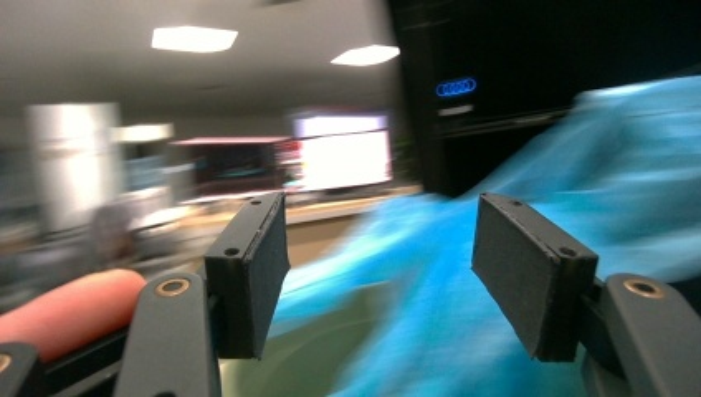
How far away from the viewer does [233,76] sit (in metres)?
4.566

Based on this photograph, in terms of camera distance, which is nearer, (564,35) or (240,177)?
(564,35)

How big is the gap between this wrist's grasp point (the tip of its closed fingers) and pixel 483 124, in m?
1.495

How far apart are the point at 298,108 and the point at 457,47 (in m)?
3.944

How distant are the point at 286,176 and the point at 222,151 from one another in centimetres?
43.6

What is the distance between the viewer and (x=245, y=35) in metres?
4.003

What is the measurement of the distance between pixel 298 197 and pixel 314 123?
114.93 inches

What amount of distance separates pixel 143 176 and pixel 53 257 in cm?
202.5

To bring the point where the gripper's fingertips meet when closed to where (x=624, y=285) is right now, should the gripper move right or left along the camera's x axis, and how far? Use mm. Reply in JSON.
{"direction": "right", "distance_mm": 42}

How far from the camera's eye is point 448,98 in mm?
1617

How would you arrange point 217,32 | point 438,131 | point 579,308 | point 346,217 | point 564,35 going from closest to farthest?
point 579,308 → point 564,35 → point 438,131 → point 346,217 → point 217,32

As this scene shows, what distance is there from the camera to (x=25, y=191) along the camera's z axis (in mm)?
3919

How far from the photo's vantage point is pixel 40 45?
3.588m

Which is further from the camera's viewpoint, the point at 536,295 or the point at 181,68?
the point at 181,68

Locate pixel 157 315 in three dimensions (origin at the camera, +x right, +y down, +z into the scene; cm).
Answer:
(-3.4, 2.0, 6.2)

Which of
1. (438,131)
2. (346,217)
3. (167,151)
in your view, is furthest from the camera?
(167,151)

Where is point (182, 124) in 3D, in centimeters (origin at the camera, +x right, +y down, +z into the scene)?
(-228.0, -100.5, 486.2)

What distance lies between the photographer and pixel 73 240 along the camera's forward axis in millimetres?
2789

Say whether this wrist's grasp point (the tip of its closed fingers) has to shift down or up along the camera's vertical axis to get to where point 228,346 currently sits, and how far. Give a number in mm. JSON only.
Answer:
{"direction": "down", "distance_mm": 24}

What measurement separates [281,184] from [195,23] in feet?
8.305

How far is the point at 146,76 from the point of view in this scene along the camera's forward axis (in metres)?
4.294

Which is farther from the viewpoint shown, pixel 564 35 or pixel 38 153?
pixel 38 153

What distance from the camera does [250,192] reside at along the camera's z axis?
2176 millimetres

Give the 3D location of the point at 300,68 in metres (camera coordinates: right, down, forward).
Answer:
(-0.661, -1.710, 4.708)

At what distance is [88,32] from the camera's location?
11.688ft

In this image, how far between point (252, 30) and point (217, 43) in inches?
16.96

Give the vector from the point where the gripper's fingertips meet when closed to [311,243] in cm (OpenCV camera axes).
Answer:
(-21.2, 22.9, 177.1)
